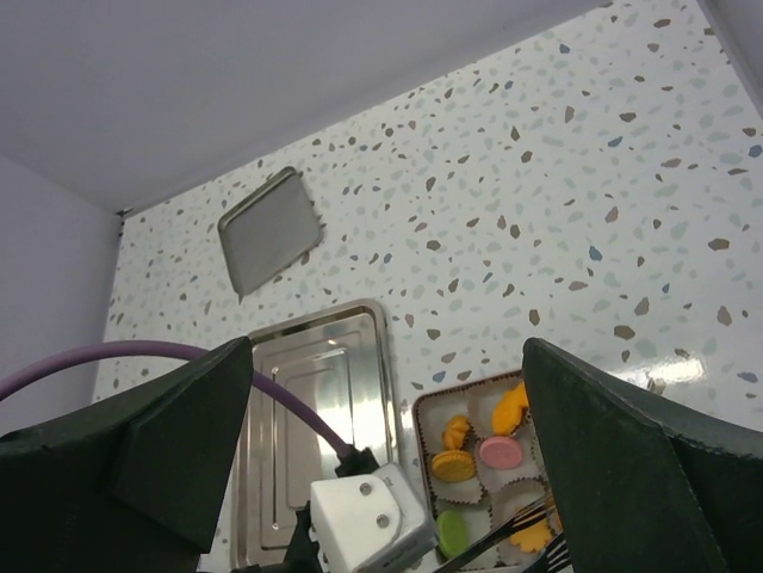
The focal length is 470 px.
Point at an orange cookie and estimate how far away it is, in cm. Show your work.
Location: (454, 464)
Endpoints: (432, 466), (475, 466)
Span in pixels = 475 − 432 = 43 px
Physical span ≈ 4.6 cm
Depth = focal length × physical span / span in pixels = 470 × 4.6 / 43 = 50.3 cm
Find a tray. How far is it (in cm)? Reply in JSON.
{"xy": [329, 355], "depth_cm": 66.6}
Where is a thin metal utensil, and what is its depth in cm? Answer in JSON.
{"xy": [531, 513], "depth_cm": 46.4}
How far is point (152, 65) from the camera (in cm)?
73.1
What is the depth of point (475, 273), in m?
0.610
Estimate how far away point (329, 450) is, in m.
0.615
